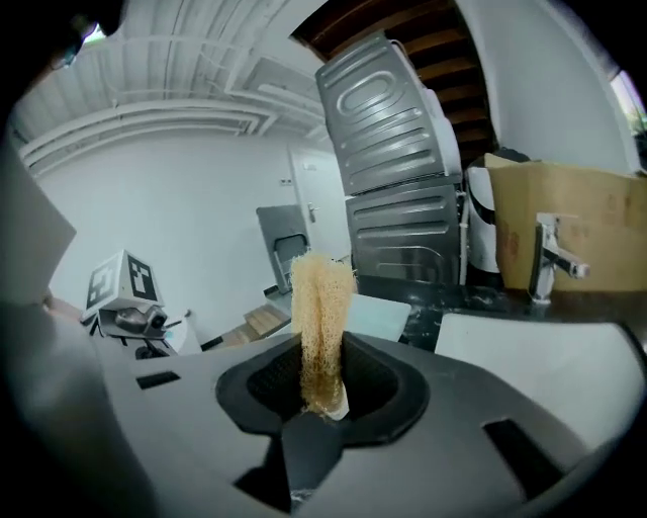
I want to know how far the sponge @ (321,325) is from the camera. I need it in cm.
9.7 centimeters, roughly.
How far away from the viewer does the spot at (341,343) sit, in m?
Close to 0.094 meters.
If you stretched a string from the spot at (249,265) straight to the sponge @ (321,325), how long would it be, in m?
Looks like 1.932 meters.
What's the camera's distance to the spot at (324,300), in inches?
Maybe 3.9 inches.
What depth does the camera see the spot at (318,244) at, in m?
It's 2.580 meters away.
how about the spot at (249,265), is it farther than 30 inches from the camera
yes
